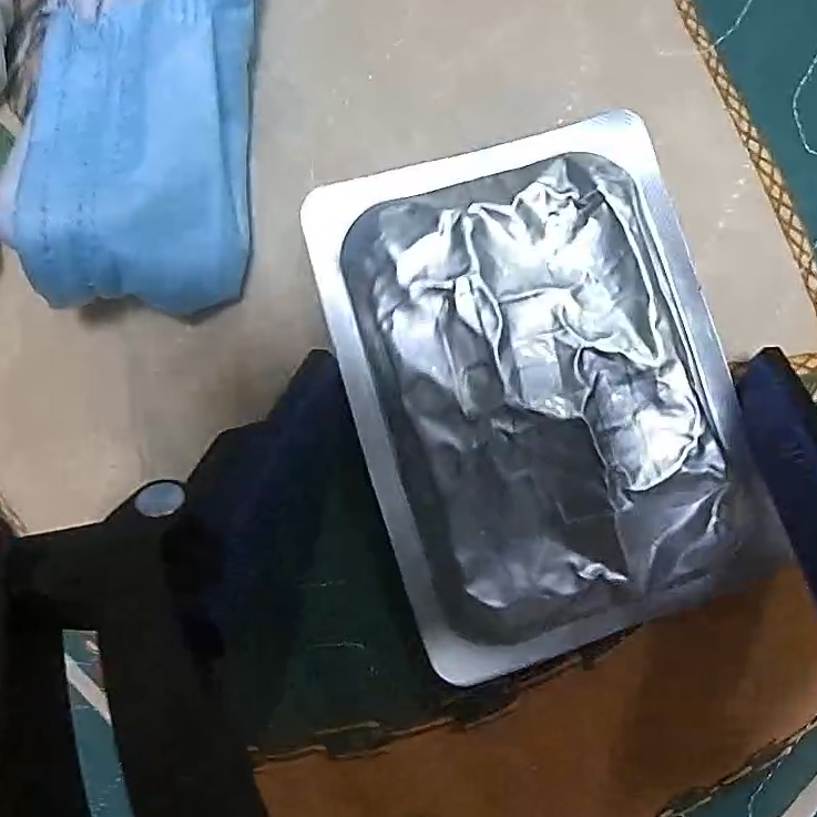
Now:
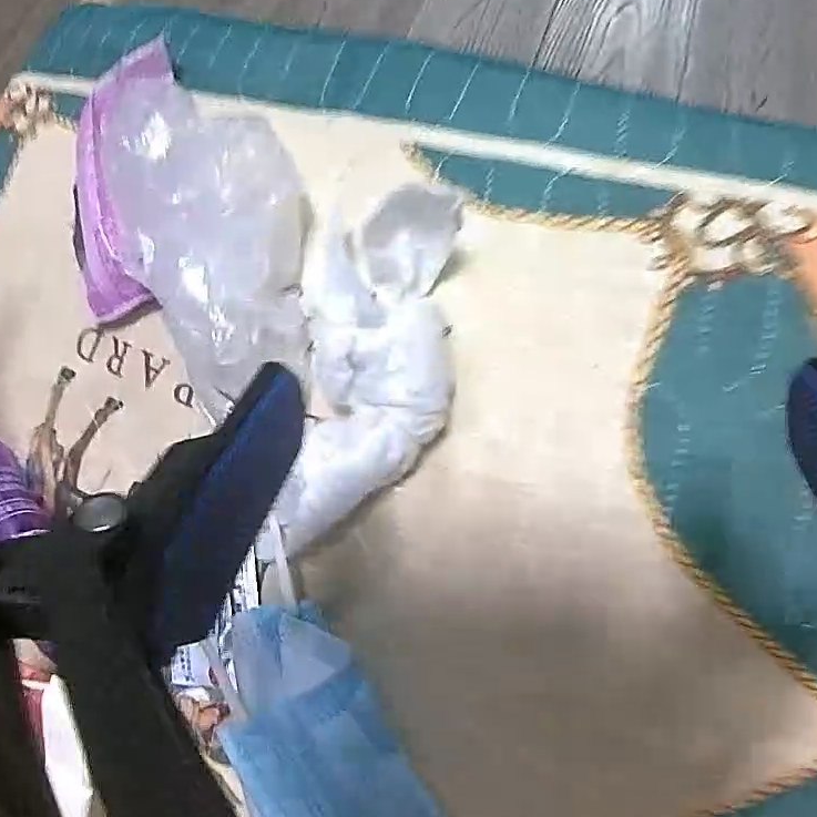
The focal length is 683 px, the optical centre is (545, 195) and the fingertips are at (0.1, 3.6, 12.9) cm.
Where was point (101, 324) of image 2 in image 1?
out of view
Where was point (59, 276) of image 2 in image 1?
out of view
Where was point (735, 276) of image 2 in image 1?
out of view
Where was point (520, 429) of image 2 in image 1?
out of view
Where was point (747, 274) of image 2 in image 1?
out of view
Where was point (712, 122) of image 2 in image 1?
out of view
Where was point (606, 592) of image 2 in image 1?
[585, 6]
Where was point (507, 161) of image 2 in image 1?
out of view
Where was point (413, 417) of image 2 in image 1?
out of view
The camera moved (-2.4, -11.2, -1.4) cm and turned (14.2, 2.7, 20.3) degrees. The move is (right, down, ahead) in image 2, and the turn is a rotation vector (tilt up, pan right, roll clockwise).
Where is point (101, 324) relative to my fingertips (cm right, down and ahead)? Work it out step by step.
Match in image 1: out of view, so can't triangulate
Depth by eye ≈ 21.2 cm
Right of the camera ≈ -16.5 cm
Down from the camera ≈ 4.8 cm
Offset = (right, down, depth) − fingertips = (-16.5, 4.8, 21.2) − (0.1, 3.6, 12.9) = (-16.6, 1.2, 8.3) cm
Would closing now pinch that exact spot? no
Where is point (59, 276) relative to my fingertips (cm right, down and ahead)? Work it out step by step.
Match in image 1: out of view, so can't triangulate
Depth by eye ≈ 22.2 cm
Right of the camera ≈ -19.5 cm
Down from the camera ≈ 3.3 cm
Offset = (right, down, depth) − fingertips = (-19.5, 3.3, 22.2) − (0.1, 3.6, 12.9) = (-19.6, -0.3, 9.3) cm
Would closing now pinch that exact spot? no
